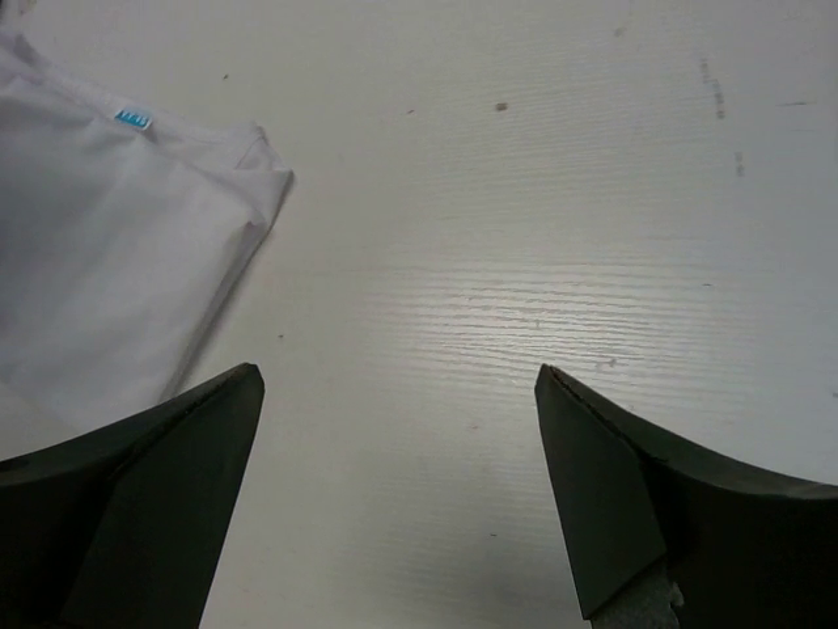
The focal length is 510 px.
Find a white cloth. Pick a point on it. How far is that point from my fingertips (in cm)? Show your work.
Where the fingertips would meet: pixel (397, 379), depth ≈ 14.9 cm
White cloth: pixel (132, 226), depth ≈ 36.7 cm
Forward = object depth - fingertip depth = 36.7 - 14.9 = 21.8 cm
Right of the fingertips ≈ -20.1 cm
Down from the fingertips ≈ -8.6 cm
Distance = sqrt(forward^2 + right^2 + down^2) = sqrt(21.8^2 + (-20.1)^2 + (-8.6)^2) = 30.9 cm
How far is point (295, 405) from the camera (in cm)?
29.8
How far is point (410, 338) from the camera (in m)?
0.283
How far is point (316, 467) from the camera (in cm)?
28.6
